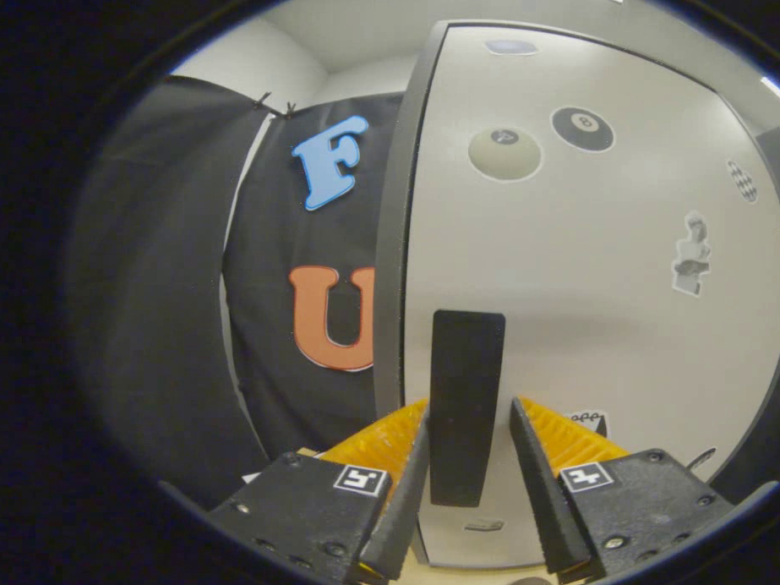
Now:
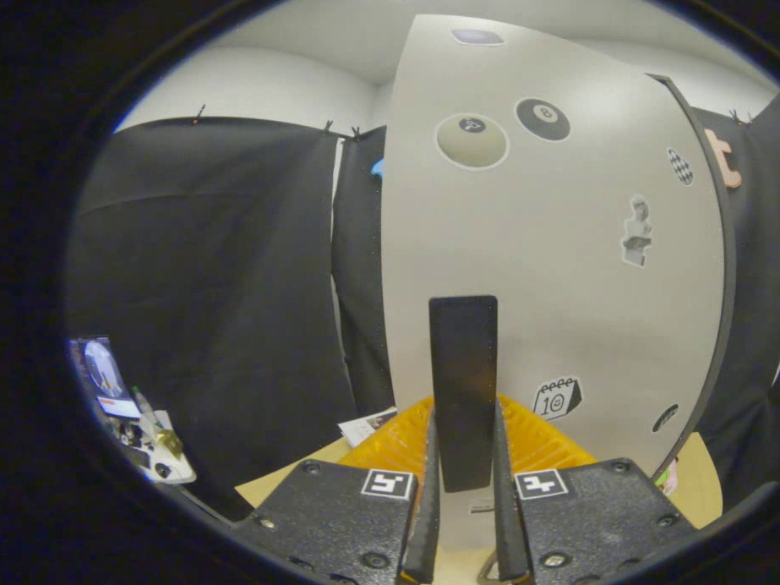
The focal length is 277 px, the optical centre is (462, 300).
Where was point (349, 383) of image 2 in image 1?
[247, 417]
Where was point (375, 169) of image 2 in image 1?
[297, 150]
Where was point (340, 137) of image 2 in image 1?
[270, 112]
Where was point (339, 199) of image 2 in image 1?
[248, 182]
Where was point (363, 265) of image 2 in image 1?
[261, 268]
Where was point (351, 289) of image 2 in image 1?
[245, 298]
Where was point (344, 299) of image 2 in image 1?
[236, 311]
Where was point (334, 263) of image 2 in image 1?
[228, 263]
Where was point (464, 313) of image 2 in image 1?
moved
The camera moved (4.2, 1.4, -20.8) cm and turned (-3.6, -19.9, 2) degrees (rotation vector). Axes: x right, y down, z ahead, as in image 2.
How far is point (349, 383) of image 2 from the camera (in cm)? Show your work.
Match in image 1: (247, 417)
Lens distortion: too large to triangulate
Estimated depth ≈ 112.3 cm
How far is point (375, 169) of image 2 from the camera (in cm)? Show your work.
Match in image 1: (297, 150)
Lens distortion: too large to triangulate
Estimated depth ≈ 102.6 cm
